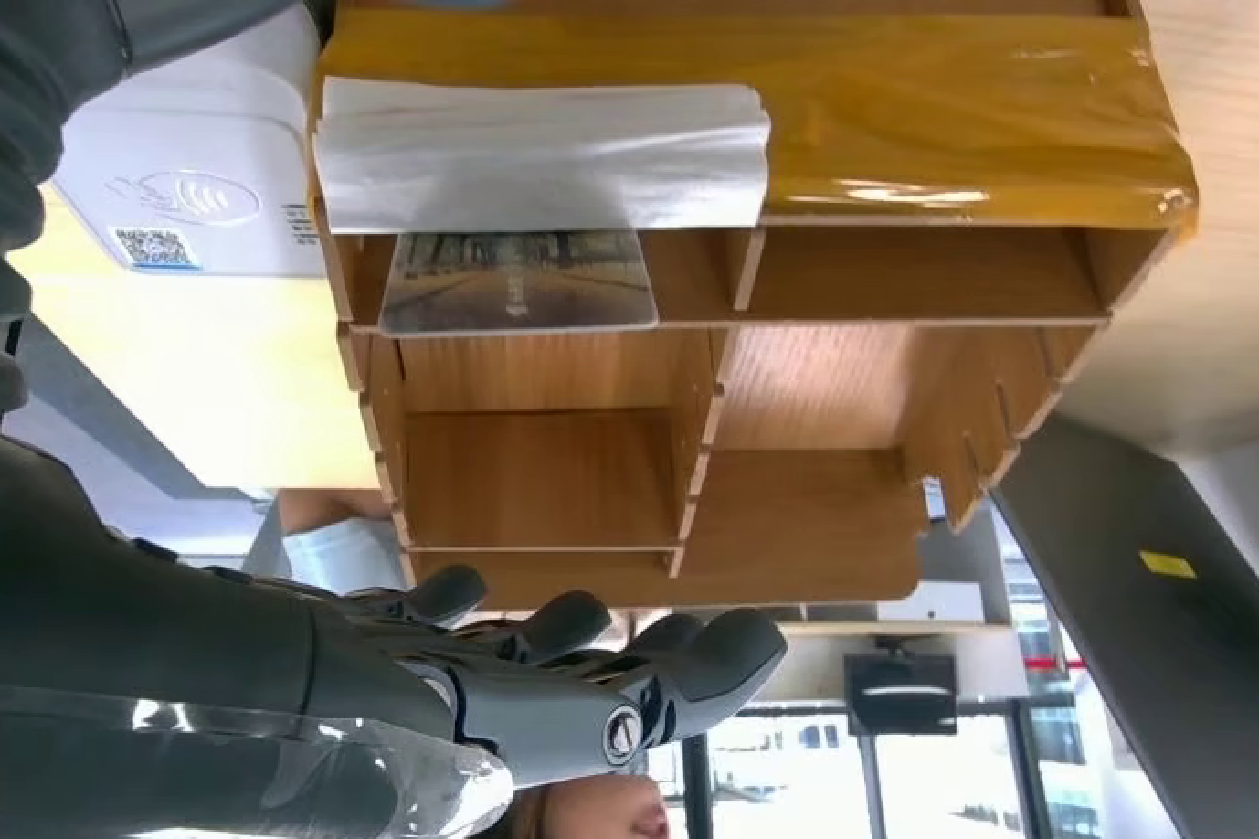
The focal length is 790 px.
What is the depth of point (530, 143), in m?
0.16
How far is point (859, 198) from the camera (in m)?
0.17
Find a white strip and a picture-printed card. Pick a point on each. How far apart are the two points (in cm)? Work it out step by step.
White strip: at (545, 154), depth ≈ 16.2 cm
Picture-printed card: at (516, 278), depth ≈ 16.2 cm
Gap in the image plane ≈ 2.6 cm
Depth gap = 16.2 - 16.2 = 0.0 cm
Straight-line distance = √(gap in the image plane² + depth gap²) = √(2.6² + 0.0²) = 2.6 cm
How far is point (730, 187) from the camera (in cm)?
16.7
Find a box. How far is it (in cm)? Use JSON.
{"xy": [797, 368], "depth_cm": 27.8}
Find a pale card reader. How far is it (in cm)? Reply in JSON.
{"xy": [190, 181], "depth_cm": 21.7}
